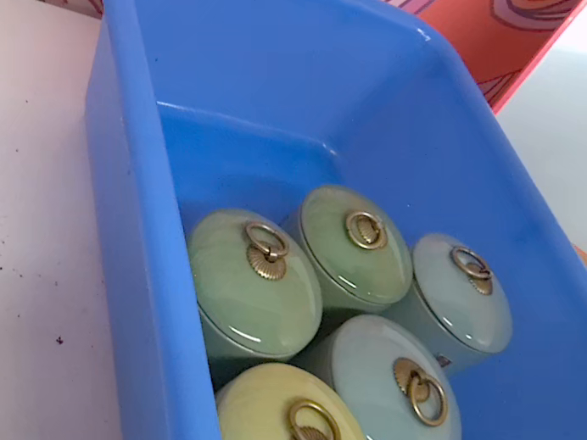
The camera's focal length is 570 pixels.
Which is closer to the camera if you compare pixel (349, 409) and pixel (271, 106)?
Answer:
Pixel (349, 409)
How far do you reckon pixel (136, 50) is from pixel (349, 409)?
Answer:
Roughly 7.4 in
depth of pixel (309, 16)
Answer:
Roughly 17.6 in
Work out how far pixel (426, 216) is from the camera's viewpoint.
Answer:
Roughly 18.9 in
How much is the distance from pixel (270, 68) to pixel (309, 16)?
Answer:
Roughly 1.8 in
